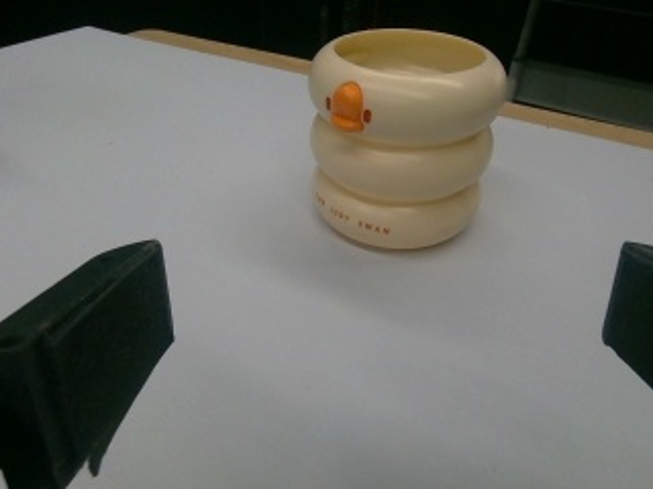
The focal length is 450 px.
- which one closer to camera, the spot at (27,322) or the spot at (345,298)?
= spot at (27,322)
- Checking: how far is the spot at (509,318) from my camera right now in millimetres?
= 214
- Which one is closer up, the spot at (486,341) or the spot at (562,135)?
= spot at (486,341)
- Please tell me the depth of the spot at (582,451) as seen from the camera. Answer in millimetres.
= 163
- How far does the camera sit from the spot at (266,382) in millimetres?
= 191
- How far does the spot at (509,318) sit from the spot at (562,135) in millimetres?
= 234
